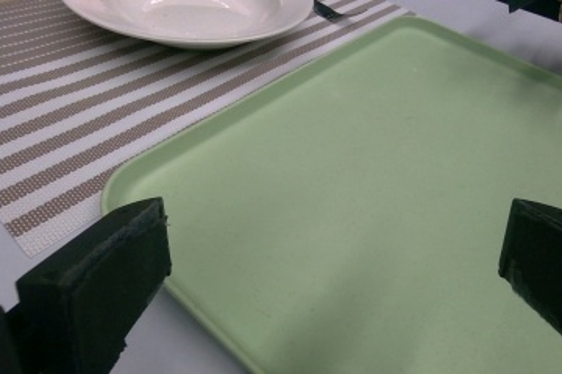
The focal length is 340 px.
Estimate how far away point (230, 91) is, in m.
0.264
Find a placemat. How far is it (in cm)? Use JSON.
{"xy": [89, 92], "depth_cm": 23.9}
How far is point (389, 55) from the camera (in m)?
0.333
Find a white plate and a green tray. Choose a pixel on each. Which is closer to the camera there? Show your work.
White plate: at (186, 24), depth ≈ 31.0 cm
Green tray: at (339, 187), depth ≈ 21.3 cm
Comparison: 21.3 < 31.0
Answer: green tray
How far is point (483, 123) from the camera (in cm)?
28.1
